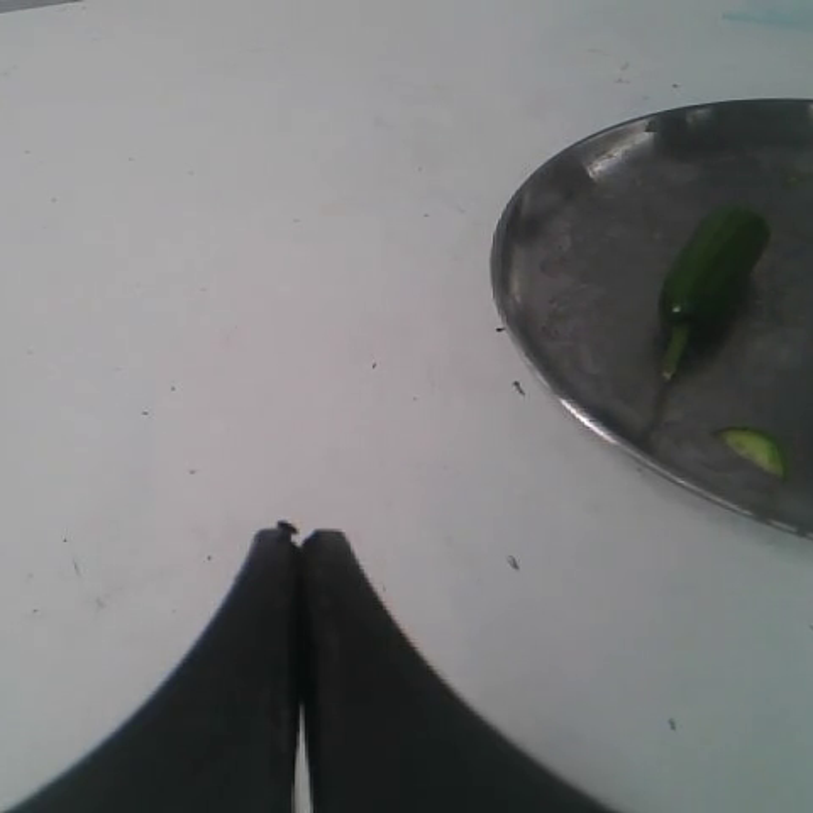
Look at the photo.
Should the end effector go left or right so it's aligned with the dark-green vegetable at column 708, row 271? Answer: right
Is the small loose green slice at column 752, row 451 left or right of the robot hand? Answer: Right for the small loose green slice at column 752, row 451.
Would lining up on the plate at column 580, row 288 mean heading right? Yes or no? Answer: yes
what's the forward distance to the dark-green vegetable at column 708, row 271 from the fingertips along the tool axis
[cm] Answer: The dark-green vegetable at column 708, row 271: 20 cm.
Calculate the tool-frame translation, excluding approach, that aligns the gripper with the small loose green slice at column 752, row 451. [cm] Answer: Shift 15 cm right and 5 cm down.
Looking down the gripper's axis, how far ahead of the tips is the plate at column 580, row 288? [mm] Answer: It's 226 mm.
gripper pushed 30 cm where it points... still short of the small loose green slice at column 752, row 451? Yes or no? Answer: no
